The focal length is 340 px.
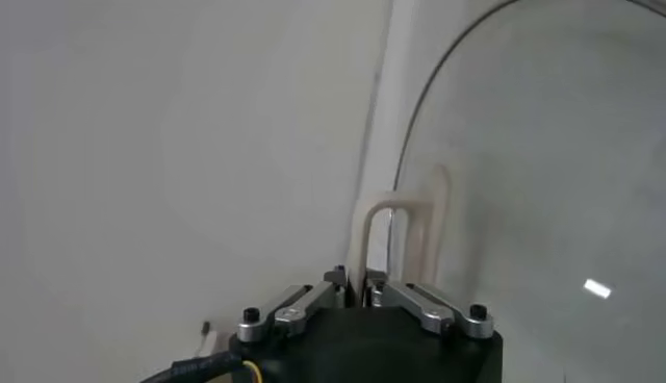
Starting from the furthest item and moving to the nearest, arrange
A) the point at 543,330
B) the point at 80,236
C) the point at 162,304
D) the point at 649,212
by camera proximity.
1. the point at 162,304
2. the point at 80,236
3. the point at 543,330
4. the point at 649,212

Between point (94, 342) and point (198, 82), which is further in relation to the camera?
point (94, 342)

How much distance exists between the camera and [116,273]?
0.534 m

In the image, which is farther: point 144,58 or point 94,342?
point 94,342

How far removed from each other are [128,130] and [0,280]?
31.2 cm

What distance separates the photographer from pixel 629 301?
0.121m

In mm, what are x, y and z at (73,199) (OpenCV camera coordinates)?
(-385, 7, 495)

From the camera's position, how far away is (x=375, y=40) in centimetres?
48.4

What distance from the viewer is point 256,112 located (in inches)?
19.40

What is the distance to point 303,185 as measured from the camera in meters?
0.528

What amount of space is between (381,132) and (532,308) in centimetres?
31.4

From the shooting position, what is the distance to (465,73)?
0.247 metres

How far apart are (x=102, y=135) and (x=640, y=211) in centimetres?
57.1

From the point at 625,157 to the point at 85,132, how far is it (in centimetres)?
57.9

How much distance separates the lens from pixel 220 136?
0.496m

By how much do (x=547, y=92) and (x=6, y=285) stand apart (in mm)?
729

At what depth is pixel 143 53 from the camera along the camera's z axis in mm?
455

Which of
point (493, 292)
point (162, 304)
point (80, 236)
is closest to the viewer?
point (493, 292)

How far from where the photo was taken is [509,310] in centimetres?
17.6

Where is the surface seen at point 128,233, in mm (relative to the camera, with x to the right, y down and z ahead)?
(-318, 59, 519)

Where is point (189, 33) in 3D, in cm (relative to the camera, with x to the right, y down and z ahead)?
(-19.7, -21.6, 45.5)

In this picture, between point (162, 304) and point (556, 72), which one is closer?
point (556, 72)

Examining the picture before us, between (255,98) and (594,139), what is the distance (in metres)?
0.428
